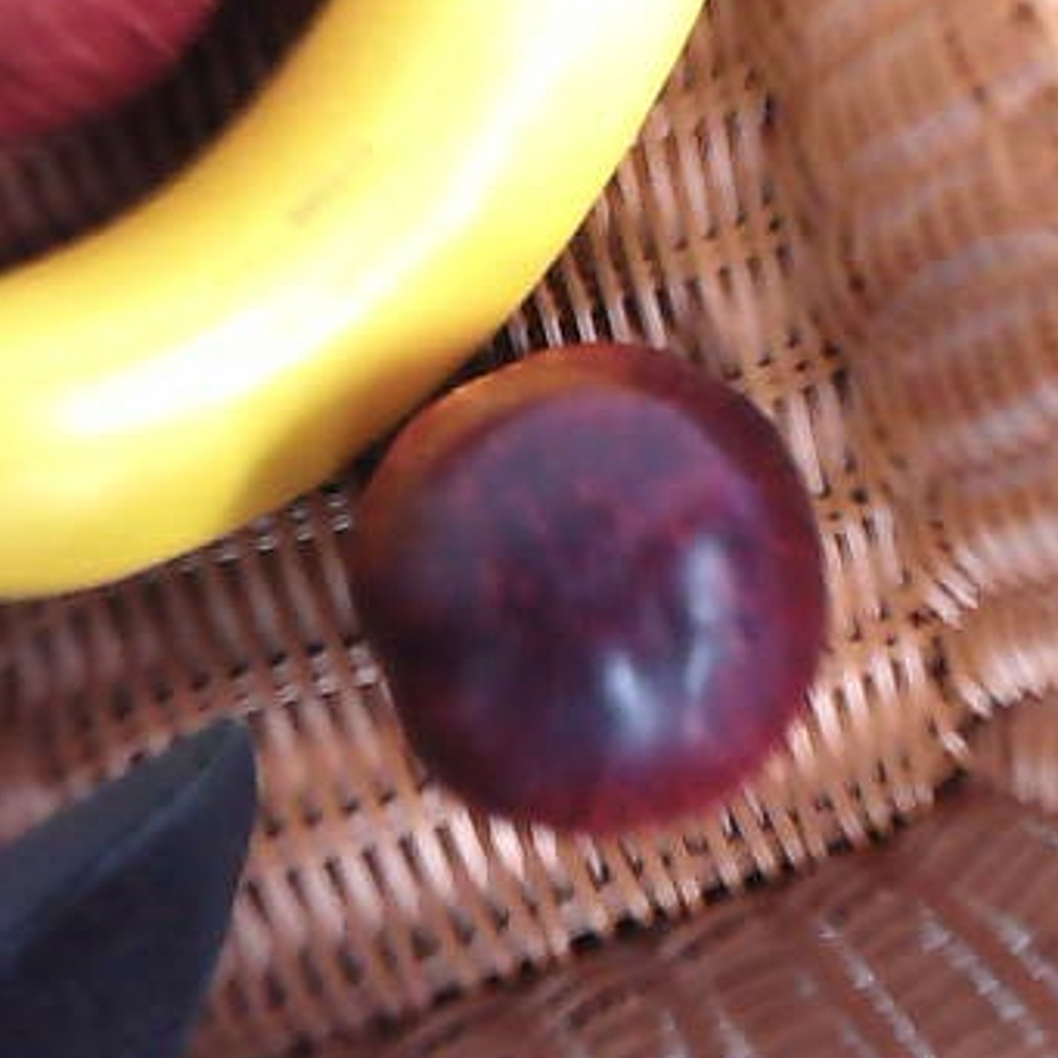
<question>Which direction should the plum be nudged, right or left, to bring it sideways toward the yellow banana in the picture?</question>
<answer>left</answer>
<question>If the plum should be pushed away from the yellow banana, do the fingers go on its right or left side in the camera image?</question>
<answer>left</answer>
